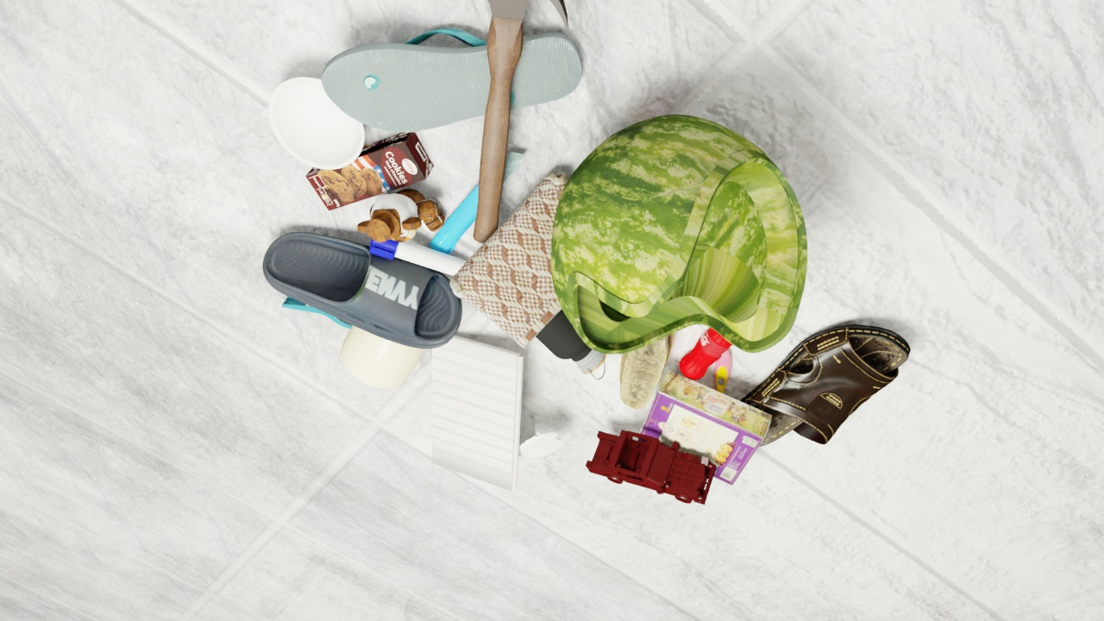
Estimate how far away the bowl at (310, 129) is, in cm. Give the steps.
Edges: (277, 86), (350, 163)
Actual size ~ 11.9 cm
Size in the image = sqrt((350 - 277)**2 + (163 - 86)**2) = 106 px
Focal length ~ 790 px
Depth = focal length * actual size / size in the image = 790 * 11.9 / 106 = 88.7 cm
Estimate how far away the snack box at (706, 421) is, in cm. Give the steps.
Edges: (652, 403), (755, 452)
Actual size ~ 15.2 cm
Size in the image = sqrt((755 - 652)**2 + (452 - 403)**2) = 114 px
Depth = focal length * actual size / size in the image = 790 * 15.2 / 114 = 105.3 cm
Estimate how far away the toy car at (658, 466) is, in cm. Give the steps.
Edges: (596, 449), (711, 482)
Actual size ~ 16.1 cm
Size in the image = sqrt((711 - 596)**2 + (482 - 449)**2) = 120 px
Depth = focal length * actual size / size in the image = 790 * 16.1 / 120 = 106.0 cm
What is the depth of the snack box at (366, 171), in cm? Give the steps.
Edges: (314, 190), (425, 150)
Actual size ~ 13.9 cm
Size in the image = sqrt((425 - 314)**2 + (190 - 150)**2) = 118 px
Depth = focal length * actual size / size in the image = 790 * 13.9 / 118 = 93.1 cm
